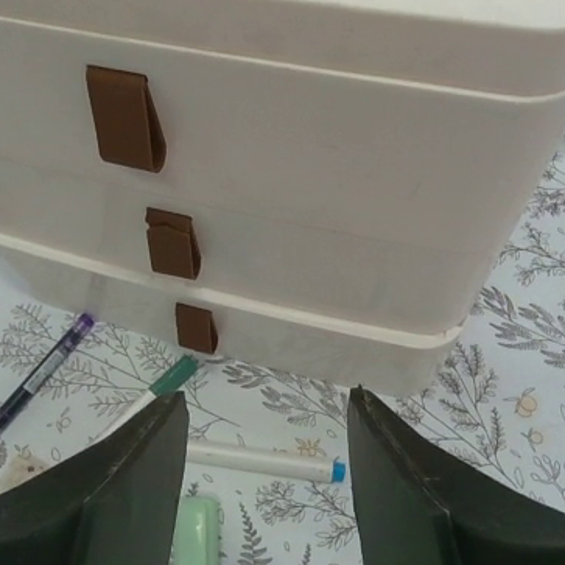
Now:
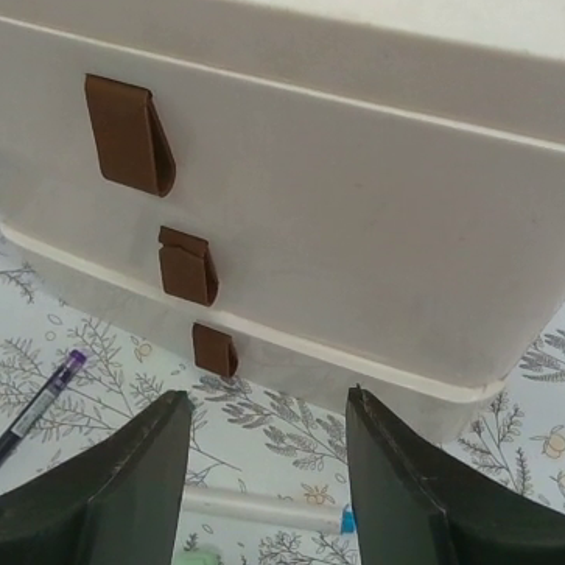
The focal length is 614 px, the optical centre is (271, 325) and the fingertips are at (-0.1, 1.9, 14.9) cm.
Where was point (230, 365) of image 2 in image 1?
[212, 341]
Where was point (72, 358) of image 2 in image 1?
[81, 322]
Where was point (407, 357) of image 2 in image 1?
[375, 312]
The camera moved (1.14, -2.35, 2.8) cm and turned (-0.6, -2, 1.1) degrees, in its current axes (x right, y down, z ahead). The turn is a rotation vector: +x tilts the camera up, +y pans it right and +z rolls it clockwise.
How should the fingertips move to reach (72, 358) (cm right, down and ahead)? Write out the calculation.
In image 1: (81, 322)
Lens distortion: small
Without the rotation = (81, 322) rotated by (0.6, 2, -1.1) degrees = (104, 319)
Parallax in y = 319 - 358 = -39 px
Pixels from centre = 319 - 325 = -6 px
Depth = (focal length * move down - pixels from centre * move ahead) / parallax = (614 * (-2.35) - (-6) * 2.8) / (-39) = (-1442.9 - (-16.8)) / (-39) = -1426.1 / (-39) = 36.6 cm
Right of the camera = (x - centre x) * depth / focal length = (72 - 271) * 36.6 / 614 = -11.9 cm
Down from the camera = (y - centre y) * depth / focal length = (358 - 325) * 36.6 / 614 = 2.0 cm
From the fingertips = (right, down, depth) - fingertips = (-11.9, 2.0, 36.6) - (-0.1, 1.9, 14.9) = (-11.8, 0.1, 21.7) cm
Would the fingertips close on that exact spot? no
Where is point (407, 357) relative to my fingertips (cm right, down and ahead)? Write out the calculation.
In image 1: (375, 312)
Lens distortion: small
Without the rotation = (375, 312) rotated by (0.6, 2, -1.1) degrees = (397, 303)
Parallax in y = 303 - 357 = -54 px
Pixels from centre = 303 - 325 = -22 px
Depth = (focal length * move down - pixels from centre * move ahead) / parallax = (614 * (-2.35) - (-22) * 2.8) / (-54) = (-1442.9 - (-61.6)) / (-54) = -1381.3 / (-54) = 25.6 cm
Right of the camera = (x - centre x) * depth / focal length = (407 - 271) * 25.6 / 614 = 5.7 cm
Down from the camera = (y - centre y) * depth / focal length = (357 - 325) * 25.6 / 614 = 1.3 cm
From the fingertips = (right, down, depth) - fingertips = (5.7, 1.3, 25.6) - (-0.1, 1.9, 14.9) = (5.8, -0.6, 10.7) cm
Would the fingertips close on that exact spot? no
